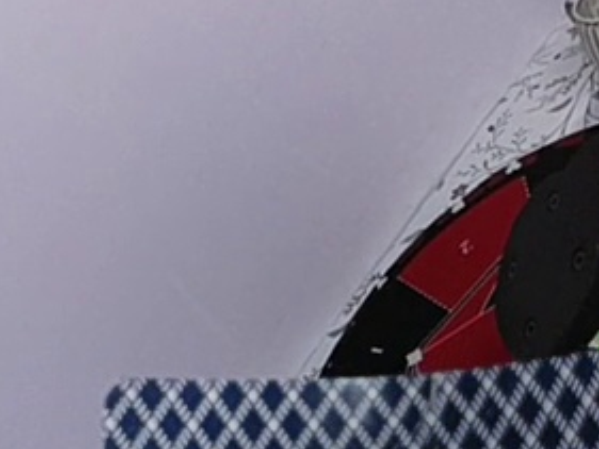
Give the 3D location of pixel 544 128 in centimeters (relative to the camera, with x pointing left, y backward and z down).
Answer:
(-21.2, -61.1, -8.8)

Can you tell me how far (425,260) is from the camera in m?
0.607

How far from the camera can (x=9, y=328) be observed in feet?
1.732

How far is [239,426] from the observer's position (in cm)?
6.5

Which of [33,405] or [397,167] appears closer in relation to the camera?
[33,405]

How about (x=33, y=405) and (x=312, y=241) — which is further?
(x=312, y=241)

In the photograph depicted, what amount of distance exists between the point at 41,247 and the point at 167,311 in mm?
116

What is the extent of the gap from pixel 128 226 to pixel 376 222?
224 mm

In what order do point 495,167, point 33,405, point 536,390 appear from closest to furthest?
point 536,390 → point 33,405 → point 495,167

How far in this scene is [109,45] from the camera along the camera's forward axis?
0.537m

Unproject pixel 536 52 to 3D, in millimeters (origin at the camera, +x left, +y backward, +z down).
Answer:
(-238, -709, -183)

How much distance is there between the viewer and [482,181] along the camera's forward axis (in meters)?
0.622

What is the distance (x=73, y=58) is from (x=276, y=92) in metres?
0.168

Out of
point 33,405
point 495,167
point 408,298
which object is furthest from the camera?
point 495,167

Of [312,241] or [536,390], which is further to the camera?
[312,241]

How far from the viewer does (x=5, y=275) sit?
0.523 meters

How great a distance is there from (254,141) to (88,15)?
170 mm

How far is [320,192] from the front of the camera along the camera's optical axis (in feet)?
2.060

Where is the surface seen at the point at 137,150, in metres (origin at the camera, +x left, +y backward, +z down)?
(0.126, -0.556, -0.059)

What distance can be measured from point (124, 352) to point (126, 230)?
97 millimetres

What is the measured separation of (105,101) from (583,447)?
52.6 cm

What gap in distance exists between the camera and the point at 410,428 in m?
0.063

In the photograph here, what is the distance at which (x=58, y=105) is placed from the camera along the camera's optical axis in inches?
20.75
